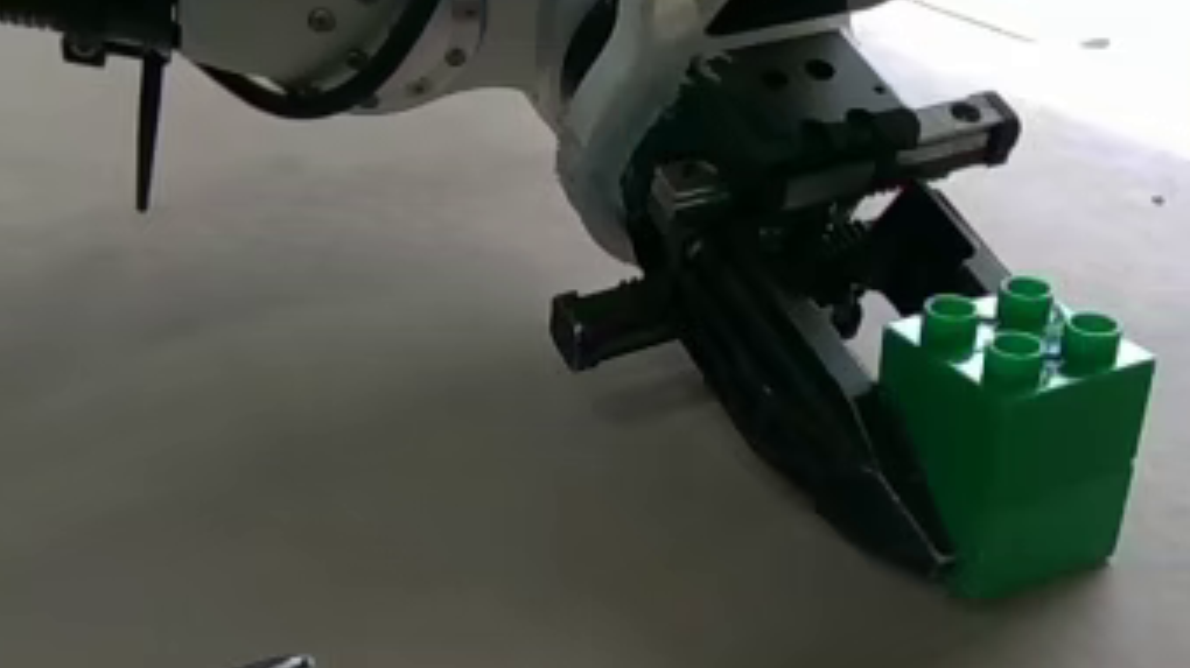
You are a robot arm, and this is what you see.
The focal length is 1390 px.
Question: In the real world, how wide is the green cube?
Answer: 3.9 centimeters

Question: Give the depth of the green cube relative to the camera.
Answer: 21.9 centimeters

